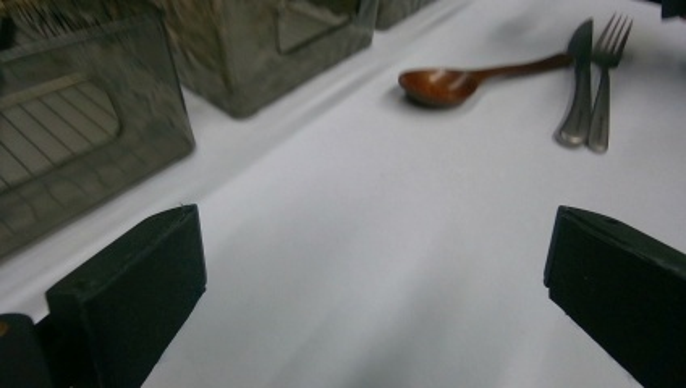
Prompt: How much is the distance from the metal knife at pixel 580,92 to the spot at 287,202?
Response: about 244 mm

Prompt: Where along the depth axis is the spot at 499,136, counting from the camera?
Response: about 235 mm

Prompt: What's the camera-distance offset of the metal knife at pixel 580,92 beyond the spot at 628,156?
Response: about 38 mm

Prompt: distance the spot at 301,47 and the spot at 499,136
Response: about 143 mm

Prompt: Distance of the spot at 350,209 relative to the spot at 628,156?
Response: about 196 mm

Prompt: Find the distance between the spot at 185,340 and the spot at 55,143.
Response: about 94 mm

